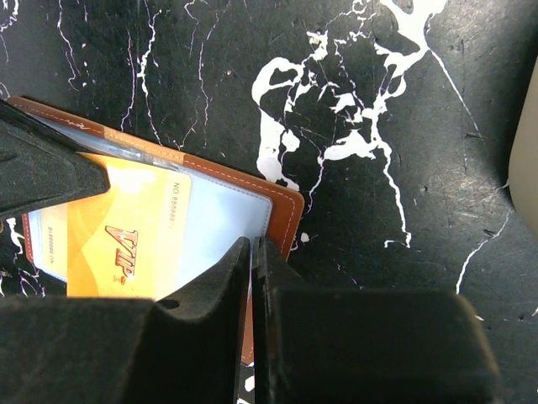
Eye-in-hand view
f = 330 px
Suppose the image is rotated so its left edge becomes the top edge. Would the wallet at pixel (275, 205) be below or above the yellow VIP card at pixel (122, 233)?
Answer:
Below
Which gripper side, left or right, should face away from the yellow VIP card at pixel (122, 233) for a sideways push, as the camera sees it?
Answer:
Right
